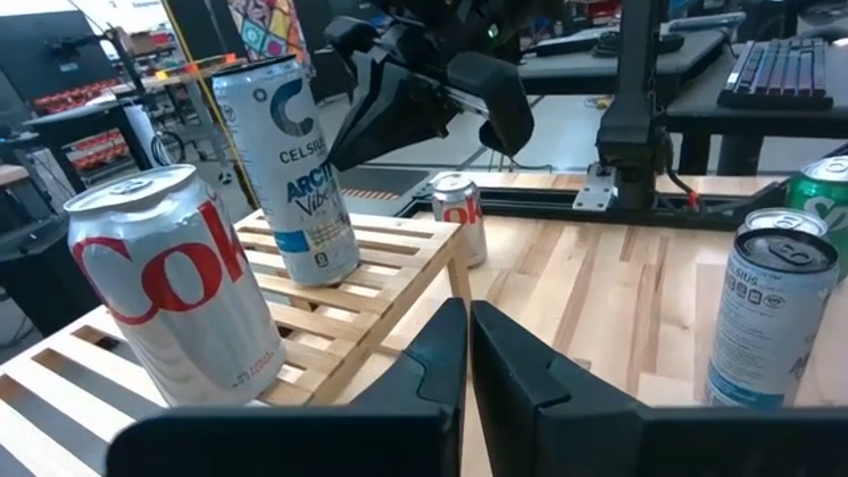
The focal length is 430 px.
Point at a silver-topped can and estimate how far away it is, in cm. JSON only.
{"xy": [263, 94], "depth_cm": 23.7}
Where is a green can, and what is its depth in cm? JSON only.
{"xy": [816, 196], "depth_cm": 41.3}
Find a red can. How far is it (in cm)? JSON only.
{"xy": [157, 252], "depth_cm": 17.9}
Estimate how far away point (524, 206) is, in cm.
70.1
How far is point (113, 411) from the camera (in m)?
0.24
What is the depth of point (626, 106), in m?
0.56
